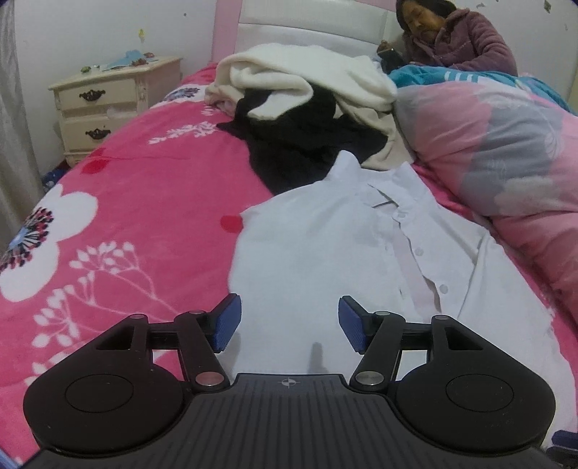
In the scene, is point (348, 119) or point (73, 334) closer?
point (73, 334)

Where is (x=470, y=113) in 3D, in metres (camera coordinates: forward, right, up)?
(0.345, 0.300, 0.207)

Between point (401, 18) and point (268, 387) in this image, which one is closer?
point (268, 387)

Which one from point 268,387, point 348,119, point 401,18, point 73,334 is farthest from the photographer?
point 401,18

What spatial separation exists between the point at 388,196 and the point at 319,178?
0.354 feet

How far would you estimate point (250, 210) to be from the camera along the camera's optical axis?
0.309 meters

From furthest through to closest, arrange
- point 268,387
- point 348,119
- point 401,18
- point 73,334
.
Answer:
point 401,18 → point 348,119 → point 73,334 → point 268,387

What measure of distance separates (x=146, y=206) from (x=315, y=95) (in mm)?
356

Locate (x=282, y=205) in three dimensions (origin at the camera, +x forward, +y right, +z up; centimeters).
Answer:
(32.2, -1.1, 3.8)

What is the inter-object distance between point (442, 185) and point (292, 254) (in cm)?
37.1

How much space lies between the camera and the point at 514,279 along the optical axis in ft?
0.919

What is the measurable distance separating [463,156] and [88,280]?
21.85 inches

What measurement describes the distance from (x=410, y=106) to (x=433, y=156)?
0.116 m

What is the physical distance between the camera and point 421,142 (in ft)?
1.545

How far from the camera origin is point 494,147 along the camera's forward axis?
322 millimetres

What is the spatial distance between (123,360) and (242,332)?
0.492 feet

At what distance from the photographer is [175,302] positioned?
0.227 meters

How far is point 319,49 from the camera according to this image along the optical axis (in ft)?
1.723

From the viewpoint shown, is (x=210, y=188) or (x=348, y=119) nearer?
(x=210, y=188)

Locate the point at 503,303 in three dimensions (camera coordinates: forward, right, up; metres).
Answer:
(0.258, 0.268, -0.084)

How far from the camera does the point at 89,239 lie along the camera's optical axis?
0.831 ft

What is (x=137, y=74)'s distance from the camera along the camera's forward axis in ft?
2.443

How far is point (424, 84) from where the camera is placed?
476mm
